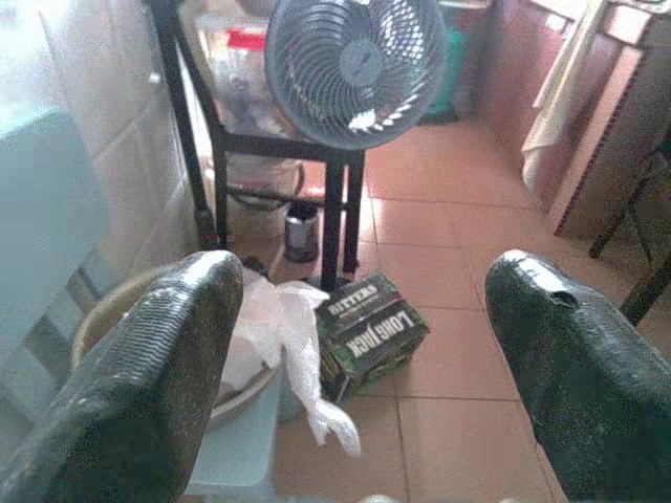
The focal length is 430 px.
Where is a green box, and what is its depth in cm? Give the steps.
Position in the image: (372, 331)
Edge pixels: (336, 292), (383, 372)
Apparent size = √((383 - 336)² + (372 - 292)²) = 93 px
True size ≈ 20.1 cm
Depth = focal length · true size / apparent size = 430 · 20.1 / 93 = 92.9 cm
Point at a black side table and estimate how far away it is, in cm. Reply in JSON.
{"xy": [336, 211], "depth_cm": 87.7}
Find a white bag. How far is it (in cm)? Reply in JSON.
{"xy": [278, 324], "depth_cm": 54.1}
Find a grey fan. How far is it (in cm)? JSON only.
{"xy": [356, 62], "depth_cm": 56.5}
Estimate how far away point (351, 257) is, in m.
1.198
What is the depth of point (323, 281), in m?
1.008
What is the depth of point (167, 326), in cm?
6.5
